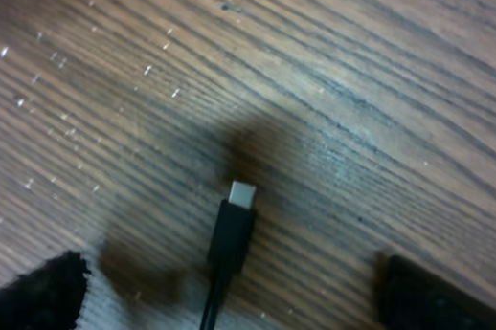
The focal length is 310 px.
The fingertips would draw level with the black plug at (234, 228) after a forward move of 0.9 cm.
To line the gripper up with the black plug, it should move 0.1 cm to the left and 0.9 cm up.
